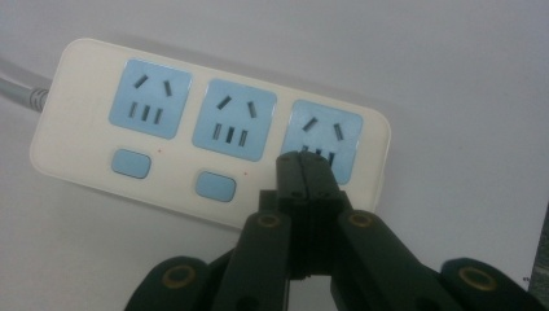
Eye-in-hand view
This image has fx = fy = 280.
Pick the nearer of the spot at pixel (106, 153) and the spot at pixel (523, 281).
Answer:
the spot at pixel (106, 153)
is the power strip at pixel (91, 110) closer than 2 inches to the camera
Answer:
no
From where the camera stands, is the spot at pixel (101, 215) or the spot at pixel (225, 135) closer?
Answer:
the spot at pixel (225, 135)
